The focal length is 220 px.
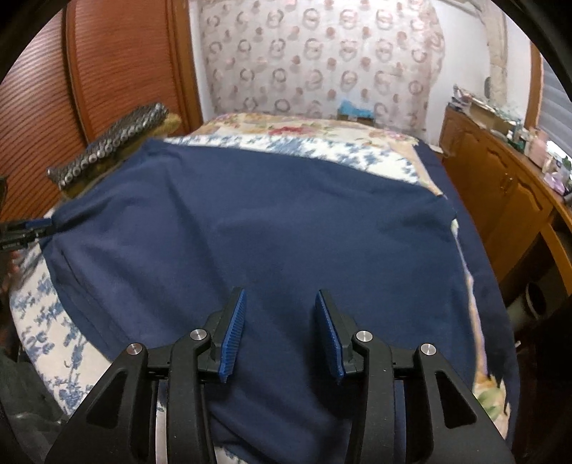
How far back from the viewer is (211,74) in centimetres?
175.8

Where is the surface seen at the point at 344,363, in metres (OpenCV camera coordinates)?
(0.022, 0.044, 0.065)

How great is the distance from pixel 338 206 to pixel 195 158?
24.0 cm

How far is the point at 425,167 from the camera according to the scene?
87.0 cm

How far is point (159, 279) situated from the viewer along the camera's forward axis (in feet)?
0.503

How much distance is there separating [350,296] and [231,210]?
0.454 ft

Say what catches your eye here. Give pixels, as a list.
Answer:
- wooden cabinet (501, 193)
- wooden wardrobe (118, 64)

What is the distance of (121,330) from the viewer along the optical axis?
11.0 cm

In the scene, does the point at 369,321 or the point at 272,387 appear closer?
the point at 272,387

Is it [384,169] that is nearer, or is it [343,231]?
[343,231]

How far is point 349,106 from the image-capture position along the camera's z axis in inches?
66.78

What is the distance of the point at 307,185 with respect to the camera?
0.244 meters

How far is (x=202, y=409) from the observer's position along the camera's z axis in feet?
0.145

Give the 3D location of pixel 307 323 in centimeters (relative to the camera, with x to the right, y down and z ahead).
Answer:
(1.7, 5.4, 12.9)

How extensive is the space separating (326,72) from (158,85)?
1.434 metres

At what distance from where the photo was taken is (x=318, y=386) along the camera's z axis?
0.102 m

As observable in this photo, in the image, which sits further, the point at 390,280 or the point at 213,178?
the point at 213,178

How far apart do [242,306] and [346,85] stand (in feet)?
7.043
